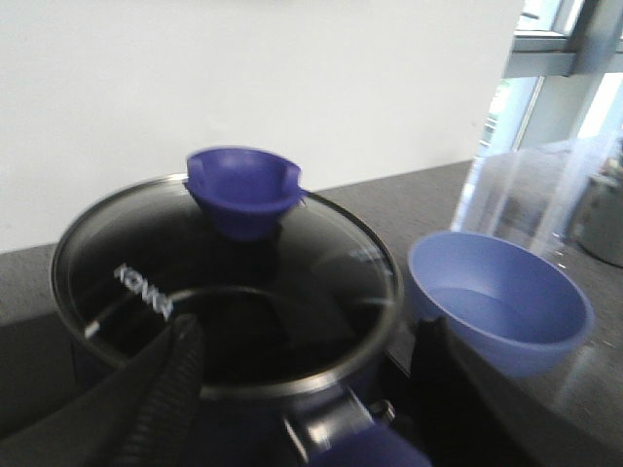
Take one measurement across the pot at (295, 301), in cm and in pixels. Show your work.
True span ≈ 14.7 cm
Edge pixels: (76, 341), (401, 295)
Span in pixels = sqrt((401 - 76)^2 + (341 - 295)^2) = 328 px
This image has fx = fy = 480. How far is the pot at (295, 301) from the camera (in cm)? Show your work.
Distance from the camera = focal length * true span / span in pixels = 480 * 14.7 / 328 = 21.5 cm
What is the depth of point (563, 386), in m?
0.402
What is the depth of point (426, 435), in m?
0.104
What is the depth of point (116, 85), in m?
0.422
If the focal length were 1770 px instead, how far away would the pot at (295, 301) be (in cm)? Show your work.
Distance from the camera = focal length * true span / span in pixels = 1770 * 14.7 / 328 = 79.3 cm
